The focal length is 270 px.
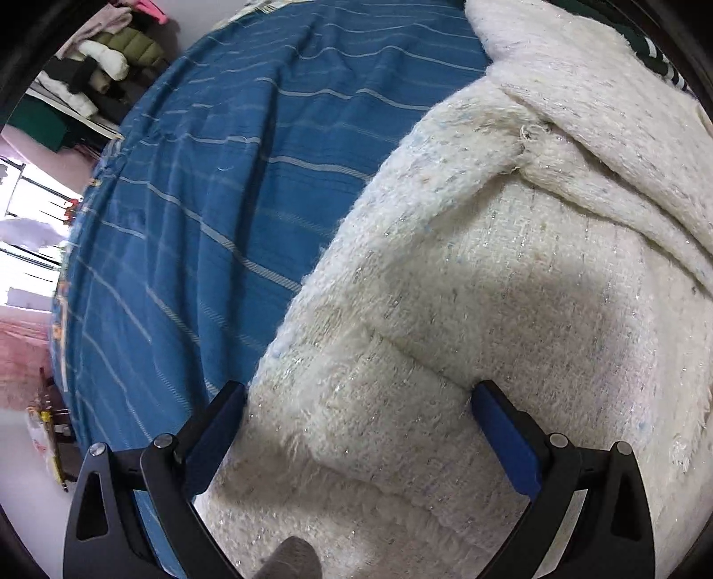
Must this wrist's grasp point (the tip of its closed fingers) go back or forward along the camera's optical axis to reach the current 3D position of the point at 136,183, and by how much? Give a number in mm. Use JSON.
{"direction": "forward", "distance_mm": 81}

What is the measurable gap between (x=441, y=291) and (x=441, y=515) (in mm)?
94

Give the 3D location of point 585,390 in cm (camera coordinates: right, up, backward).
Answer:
(9.3, -3.6, -7.9)

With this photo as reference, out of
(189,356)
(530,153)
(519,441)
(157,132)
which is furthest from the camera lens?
(157,132)

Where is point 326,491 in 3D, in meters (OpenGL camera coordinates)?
(-0.012, -0.074, -0.089)

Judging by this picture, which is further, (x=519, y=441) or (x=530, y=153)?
(x=530, y=153)

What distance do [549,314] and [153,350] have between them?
218 millimetres

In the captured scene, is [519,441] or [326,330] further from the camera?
[326,330]

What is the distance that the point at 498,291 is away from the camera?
9.7cm

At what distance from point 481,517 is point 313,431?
8.2 centimetres

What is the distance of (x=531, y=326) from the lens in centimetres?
9.3

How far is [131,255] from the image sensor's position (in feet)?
0.591

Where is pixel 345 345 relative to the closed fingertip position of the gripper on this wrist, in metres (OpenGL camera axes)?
(-0.004, 0.020, 0.034)

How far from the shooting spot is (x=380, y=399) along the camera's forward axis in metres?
0.094

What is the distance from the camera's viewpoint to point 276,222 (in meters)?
0.134

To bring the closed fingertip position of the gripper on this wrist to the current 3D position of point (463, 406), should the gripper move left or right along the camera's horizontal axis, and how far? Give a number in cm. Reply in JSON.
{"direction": "right", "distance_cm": 4.2}

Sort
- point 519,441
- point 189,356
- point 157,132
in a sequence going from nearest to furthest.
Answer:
1. point 519,441
2. point 189,356
3. point 157,132

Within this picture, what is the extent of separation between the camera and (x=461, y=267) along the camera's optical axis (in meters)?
0.101

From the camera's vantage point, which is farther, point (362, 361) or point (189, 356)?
point (189, 356)

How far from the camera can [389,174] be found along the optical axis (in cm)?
9.7

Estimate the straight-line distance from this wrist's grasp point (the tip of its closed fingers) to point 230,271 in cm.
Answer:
8.3

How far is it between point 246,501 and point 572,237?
0.583 feet

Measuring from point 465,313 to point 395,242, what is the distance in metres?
0.038

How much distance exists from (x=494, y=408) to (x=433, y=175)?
3.44 inches

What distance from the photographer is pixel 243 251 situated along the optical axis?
13.4cm

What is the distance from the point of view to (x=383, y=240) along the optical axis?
0.311 ft

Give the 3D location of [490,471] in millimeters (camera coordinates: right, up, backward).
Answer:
(54, -68, -86)
